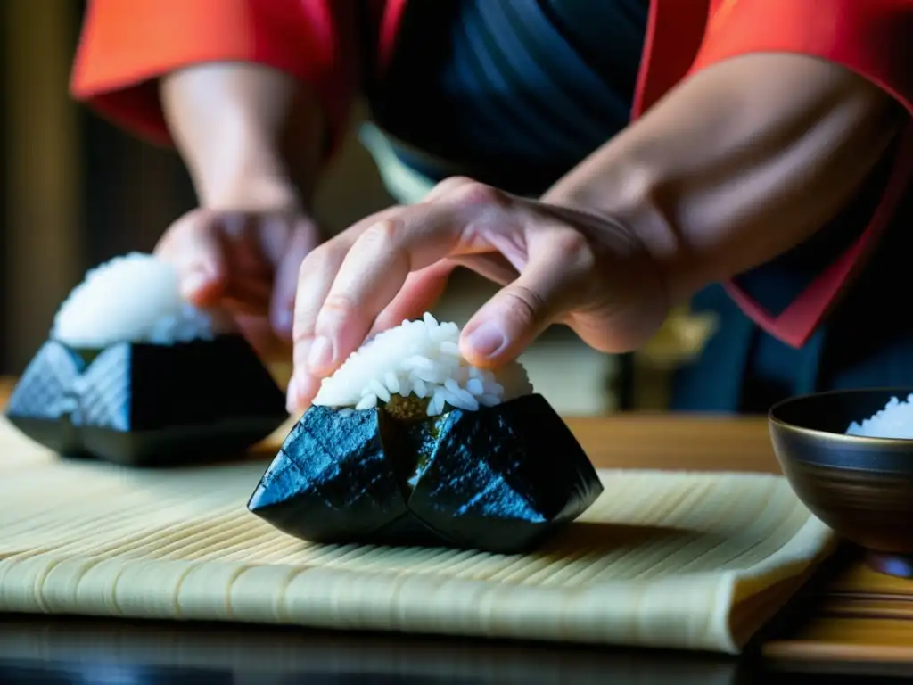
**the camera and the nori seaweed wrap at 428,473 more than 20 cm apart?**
yes

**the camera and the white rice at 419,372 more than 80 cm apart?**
no

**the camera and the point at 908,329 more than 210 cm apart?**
no

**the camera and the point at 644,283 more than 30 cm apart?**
yes

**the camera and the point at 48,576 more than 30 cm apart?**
yes

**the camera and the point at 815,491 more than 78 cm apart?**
no

